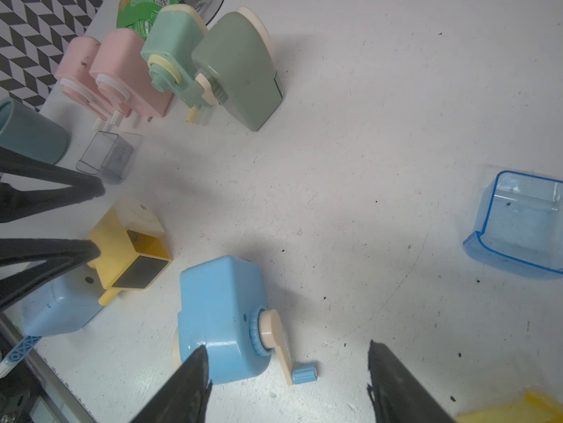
Input: For alignment with the blue cranked sharpener at (225,319), what lateral step should the arm take? Report lengths in cm. No need to be exact.
Output: 3 centimetres to the left.
Input: In gripper-forward terms, how far away is the blue cranked sharpener at (225,319) from the tips? Report lengths in cm. No need to be exact.
Output: 6 centimetres.
